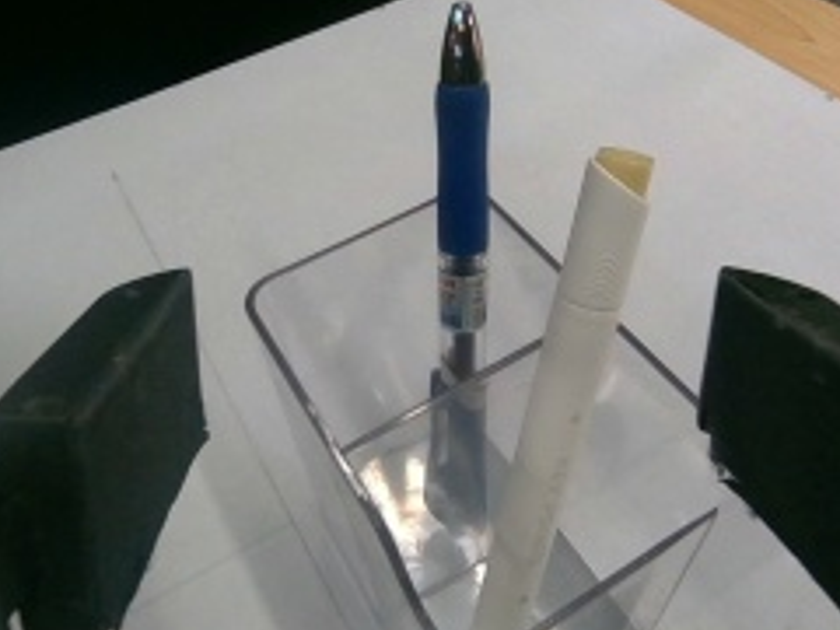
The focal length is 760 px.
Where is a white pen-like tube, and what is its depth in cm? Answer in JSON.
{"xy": [617, 169], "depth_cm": 13.3}
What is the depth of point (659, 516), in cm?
15.3
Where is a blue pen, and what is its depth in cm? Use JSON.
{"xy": [453, 467], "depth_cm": 15.9}
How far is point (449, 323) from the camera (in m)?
0.183
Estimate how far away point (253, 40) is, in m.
0.874
